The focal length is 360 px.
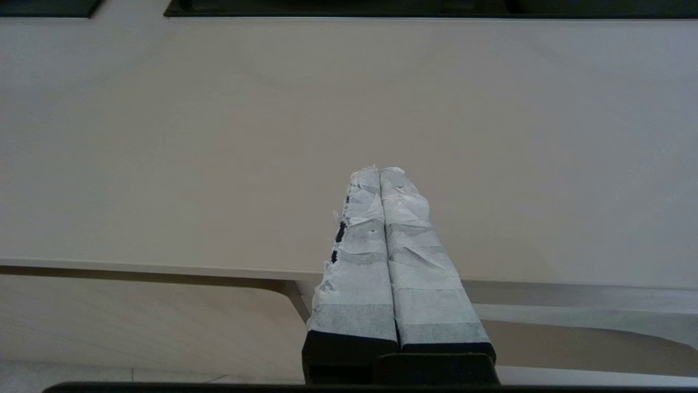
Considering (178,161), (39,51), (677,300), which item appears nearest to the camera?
(677,300)

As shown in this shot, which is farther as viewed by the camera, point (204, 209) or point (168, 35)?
point (168, 35)

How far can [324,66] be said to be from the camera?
1.115ft

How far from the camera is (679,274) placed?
0.222 metres

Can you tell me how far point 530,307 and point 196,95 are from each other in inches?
12.62

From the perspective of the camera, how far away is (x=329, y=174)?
10.69 inches

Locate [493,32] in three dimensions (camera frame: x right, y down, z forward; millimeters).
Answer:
(149, -175, 363)

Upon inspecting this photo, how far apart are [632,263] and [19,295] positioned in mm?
422

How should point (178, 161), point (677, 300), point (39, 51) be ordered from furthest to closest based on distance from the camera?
point (39, 51) > point (178, 161) > point (677, 300)

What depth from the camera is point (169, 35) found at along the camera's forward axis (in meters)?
0.374

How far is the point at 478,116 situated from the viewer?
0.300m

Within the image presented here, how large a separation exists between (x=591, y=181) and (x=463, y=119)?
0.107 metres

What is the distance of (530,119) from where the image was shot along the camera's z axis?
0.975 feet

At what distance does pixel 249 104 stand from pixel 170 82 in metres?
0.087

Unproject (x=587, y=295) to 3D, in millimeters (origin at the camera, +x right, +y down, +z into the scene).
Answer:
(151, 60, 223)

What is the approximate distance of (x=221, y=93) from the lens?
32.3 centimetres

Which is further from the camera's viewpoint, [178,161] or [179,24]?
[179,24]

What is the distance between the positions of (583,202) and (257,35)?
0.338m

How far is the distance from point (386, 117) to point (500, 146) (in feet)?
0.312

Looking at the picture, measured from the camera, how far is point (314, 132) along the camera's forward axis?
0.295 metres

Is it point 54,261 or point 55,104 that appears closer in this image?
point 54,261

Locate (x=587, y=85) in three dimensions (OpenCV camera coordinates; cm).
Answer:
(21.4, -10.4, 31.7)

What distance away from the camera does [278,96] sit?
1.046 ft
